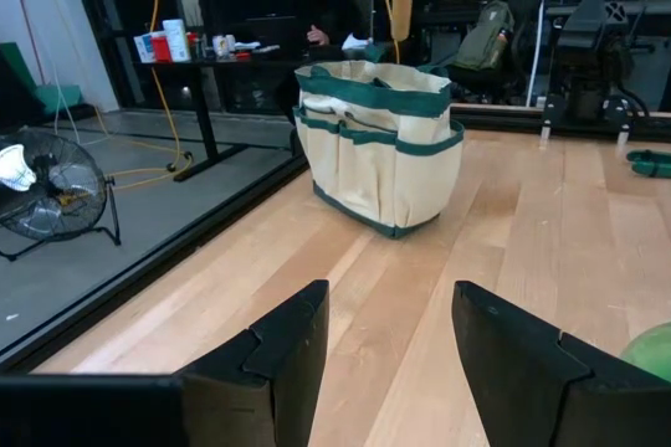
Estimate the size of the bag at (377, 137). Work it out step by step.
Actual size ≈ 17.2 cm
Edge pixels: (375, 228), (380, 63)
Apparent size = √((380 − 375)² + (228 − 63)²) = 165 px
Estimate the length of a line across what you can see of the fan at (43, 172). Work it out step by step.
Actual size ≈ 51.4 cm
Edge pixels: (38, 132), (53, 240)
Apparent size = √((53 − 38)² + (240 − 132)²) = 109 px
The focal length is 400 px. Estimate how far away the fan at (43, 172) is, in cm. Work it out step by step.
Depth = focal length × actual size / apparent size = 400 × 51.4 / 109 = 188.6 cm
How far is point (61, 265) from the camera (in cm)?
184.6
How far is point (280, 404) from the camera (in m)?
0.06
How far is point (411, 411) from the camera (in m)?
0.23
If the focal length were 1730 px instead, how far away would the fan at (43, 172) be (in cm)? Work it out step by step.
Depth = focal length × actual size / apparent size = 1730 × 51.4 / 109 = 815.8 cm
